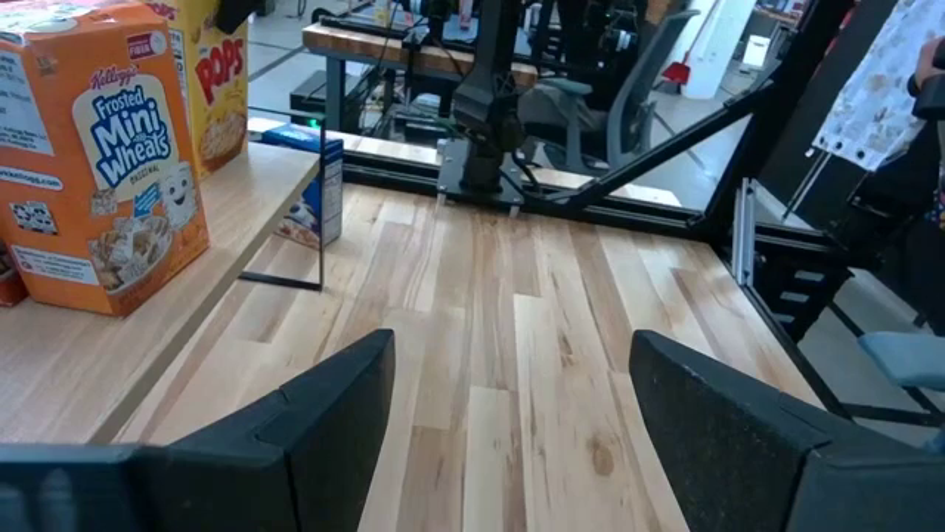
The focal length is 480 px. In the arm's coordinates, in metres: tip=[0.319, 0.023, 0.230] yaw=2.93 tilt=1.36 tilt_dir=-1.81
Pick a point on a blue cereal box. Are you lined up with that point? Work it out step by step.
Blue cereal box: at (319, 204)
Where the gripper would land if lowered straight down: below the image
Offset right in the image ~ -0.156 m
Offset up in the image ~ 0.383 m
Image right, in the arm's axes = (cos(yaw), sin(yaw)) = (cos(2.93), sin(2.93)) = (-0.978, 0.210)
Image up, in the arm's axes = (-sin(yaw), cos(yaw)) = (-0.210, -0.978)
Move = offset right * image right + offset up * image up = -0.156 * (-0.978, 0.210) + 0.383 * (-0.210, -0.978) = (0.072, -0.407) m
Target = tip + move = (0.319, 0.023) + (0.072, -0.407) = (0.391, -0.384) m
Distance to move = sqrt(0.072**2 + (-0.407)**2) = 0.413 m
Lined up (within 0.02 m)? 0.413 >= 0.02, so no
